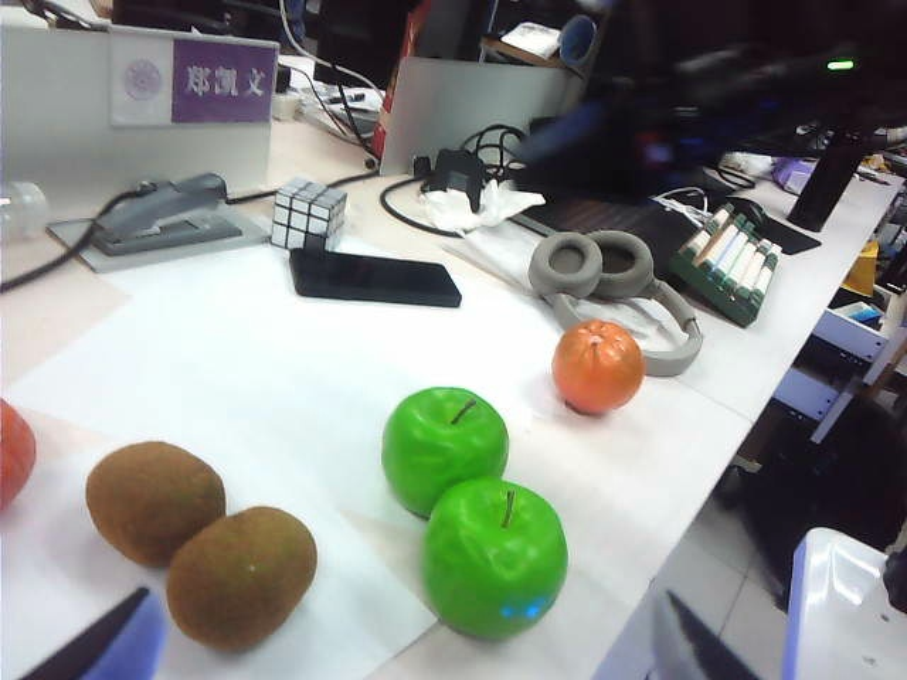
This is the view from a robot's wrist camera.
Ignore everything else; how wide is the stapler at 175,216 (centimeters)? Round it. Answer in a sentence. A grasp on the stapler at 175,216 requires a jaw opening of about 6 centimeters.
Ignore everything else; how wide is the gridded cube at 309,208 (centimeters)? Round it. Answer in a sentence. A grasp on the gridded cube at 309,208 requires a jaw opening of about 7 centimeters.
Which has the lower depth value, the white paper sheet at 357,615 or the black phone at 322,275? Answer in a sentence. Out of the white paper sheet at 357,615 and the black phone at 322,275, closest to the camera is the white paper sheet.
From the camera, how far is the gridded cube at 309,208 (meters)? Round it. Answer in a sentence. Measured from the camera, the gridded cube at 309,208 is 0.64 meters away.
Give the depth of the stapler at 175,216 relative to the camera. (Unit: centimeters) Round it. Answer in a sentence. The range from the camera to the stapler at 175,216 is 60 centimeters.
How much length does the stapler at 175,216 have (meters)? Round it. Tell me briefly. End to end, the stapler at 175,216 spans about 0.11 meters.
